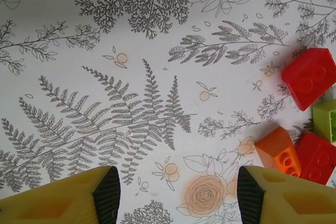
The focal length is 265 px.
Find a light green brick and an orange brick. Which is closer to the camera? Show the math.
Light green brick: pixel (335, 119), depth ~ 23.7 cm
Orange brick: pixel (280, 152), depth ~ 21.5 cm
Comparison: 21.5 < 23.7
Closer: orange brick
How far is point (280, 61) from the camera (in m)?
0.234
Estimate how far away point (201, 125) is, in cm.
22.1
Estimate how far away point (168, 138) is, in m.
0.214
